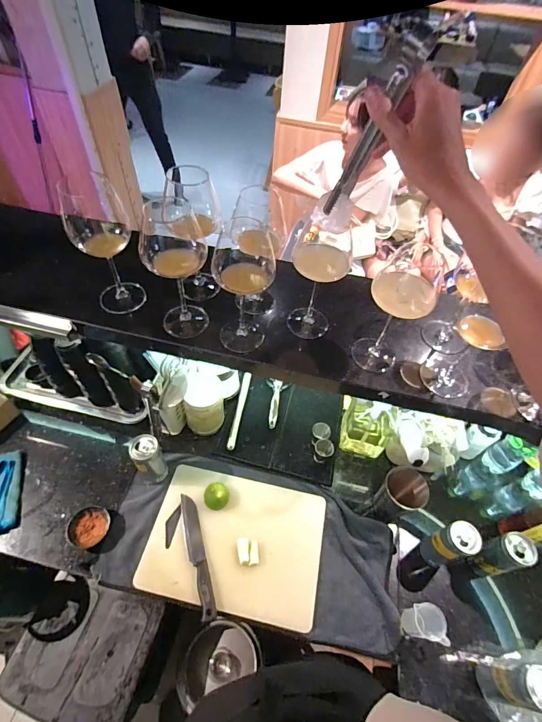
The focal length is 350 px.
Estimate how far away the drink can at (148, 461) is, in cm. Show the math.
Endpoints: (137, 436), (160, 482)
Real size ≈ 10.9 cm
Apparent size = √((160 − 137)² + (482 − 436)²) = 51 px
Distance from the camera = focal length × real size / apparent size = 350 × 10.9 / 51 = 74.8 cm
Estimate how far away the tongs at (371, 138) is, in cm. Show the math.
Endpoints: (428, 23), (322, 210)
Real size ≈ 24.4 cm
Apparent size = √((428 − 322)² + (210 − 23)²) = 215 px
Distance from the camera = focal length × real size / apparent size = 350 × 24.4 / 215 = 39.7 cm
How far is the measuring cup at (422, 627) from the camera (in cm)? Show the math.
Endpoints: (400, 624), (447, 624)
Real size ≈ 8.5 cm
Apparent size = 447 − 400 = 47 px
Distance from the camera = focal length × real size / apparent size = 350 × 8.5 / 47 = 63.3 cm
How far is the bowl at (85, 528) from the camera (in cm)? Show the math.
Endpoints: (66, 528), (110, 528)
Real size ≈ 8.9 cm
Apparent size = 110 − 66 = 44 px
Distance from the camera = focal length × real size / apparent size = 350 × 8.9 / 44 = 70.8 cm
